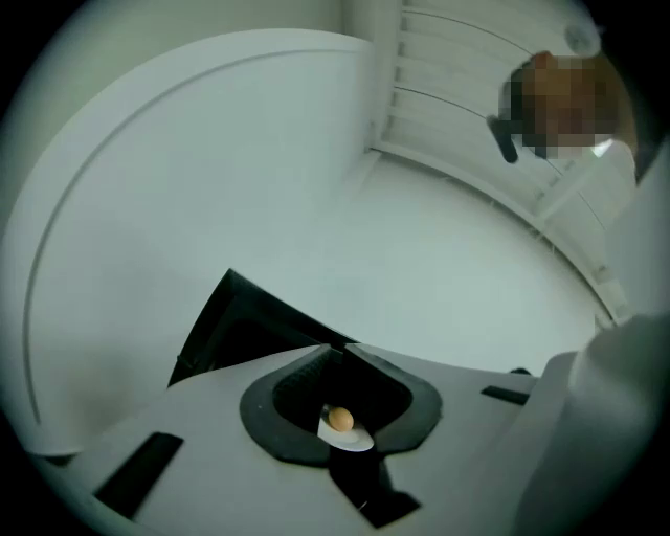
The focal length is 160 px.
camera-to-surface at <280, 160> distance:
621 mm.
the white wall at <263, 190> depth (from camera):
617 mm.
depth at the surface at <205, 187>:
384 mm.
farther from camera (the surface at <441, 169> vs the surface at <361, 240>):
The surface at <441, 169>.
lens-to-surface at <389, 158> distance:
1362 mm.
depth to the surface at <467, 159>:
1080 mm.
the surface at <385, 317> depth estimate:
873 mm.
